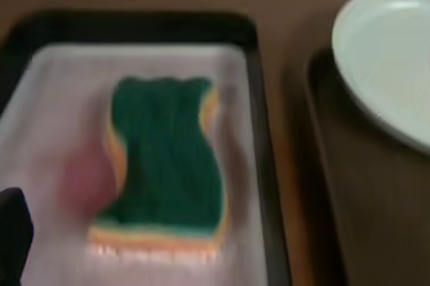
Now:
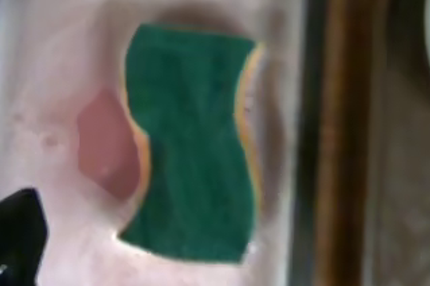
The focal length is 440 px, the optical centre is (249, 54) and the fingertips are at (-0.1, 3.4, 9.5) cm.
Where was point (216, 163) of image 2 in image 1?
[185, 155]
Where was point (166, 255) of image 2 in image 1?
[139, 222]
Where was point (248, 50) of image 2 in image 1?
[207, 84]
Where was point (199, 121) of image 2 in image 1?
[171, 129]
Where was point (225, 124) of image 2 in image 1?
[193, 130]
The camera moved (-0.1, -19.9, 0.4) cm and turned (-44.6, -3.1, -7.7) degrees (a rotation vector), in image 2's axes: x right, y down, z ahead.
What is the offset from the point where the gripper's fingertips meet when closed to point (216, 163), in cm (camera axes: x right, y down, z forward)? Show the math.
Match in image 1: (185, 155)
Lens distortion: small
Corrected for the turn = (185, 155) rotated by (44.6, 3.1, 7.7) degrees = (214, -226)
Disparity in y = -226 - 163 = -389 px
Pixels from centre = -226 - 54 = -280 px
Depth = (focal length * move down - pixels from centre * move ahead) / disparity = (440 * (-19.9) - (-280) * 0.4) / (-389) = (-8756 - (-112)) / (-389) = -8644 / (-389) = 22.2 cm
Right of the camera = (x - centre x) * depth / focal length = (216 - 249) * 22.2 / 440 = -1.7 cm
Down from the camera = (y - centre y) * depth / focal length = (163 - 54) * 22.2 / 440 = 5.5 cm
From the fingertips = (right, down, depth) - fingertips = (-1.7, 5.5, 22.2) - (-0.1, 3.4, 9.5) = (-1.6, 2.1, 12.7) cm
Would closing now pinch that exact spot? no
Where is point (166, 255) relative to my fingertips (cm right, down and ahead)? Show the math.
Match in image 1: (139, 222)
Lens distortion: small
Corrected for the turn = (139, 222) rotated by (44.6, 3.1, 7.7) degrees = (165, -154)
Disparity in y = -154 - 255 = -409 px
Pixels from centre = -154 - 54 = -208 px
Depth = (focal length * move down - pixels from centre * move ahead) / disparity = (440 * (-19.9) - (-208) * 0.4) / (-409) = (-8756 - (-83.2)) / (-409) = -8672.8 / (-409) = 21.2 cm
Right of the camera = (x - centre x) * depth / focal length = (166 - 249) * 21.2 / 440 = -4.0 cm
Down from the camera = (y - centre y) * depth / focal length = (255 - 54) * 21.2 / 440 = 9.7 cm
From the fingertips = (right, down, depth) - fingertips = (-4.0, 9.7, 21.2) - (-0.1, 3.4, 9.5) = (-3.9, 6.3, 11.7) cm
Would closing now pinch that exact spot? no
